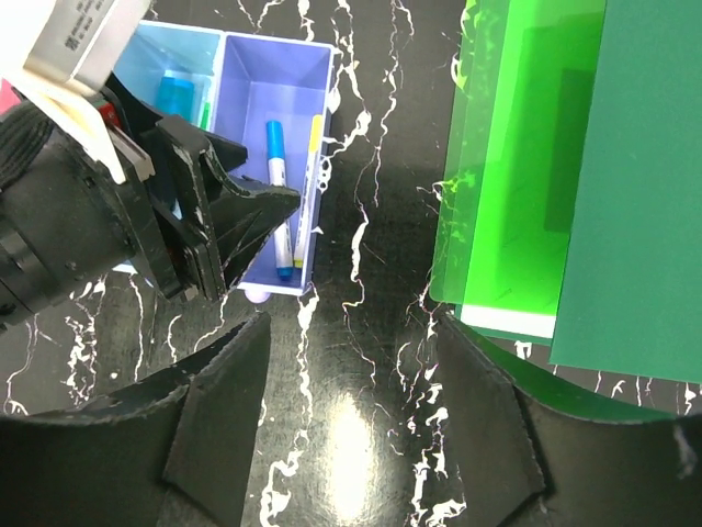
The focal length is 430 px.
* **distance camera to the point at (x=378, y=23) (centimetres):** 35.5
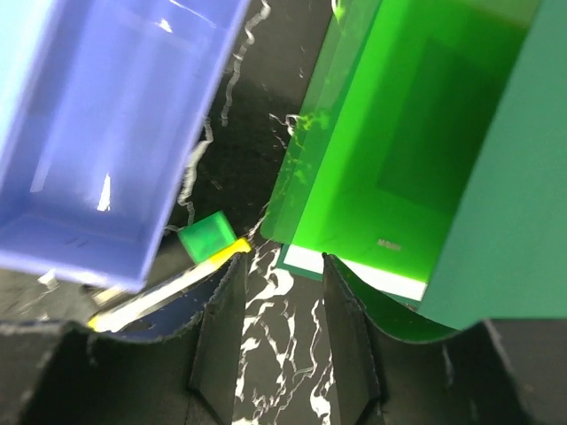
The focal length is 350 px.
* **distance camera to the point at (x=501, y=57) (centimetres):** 31.0
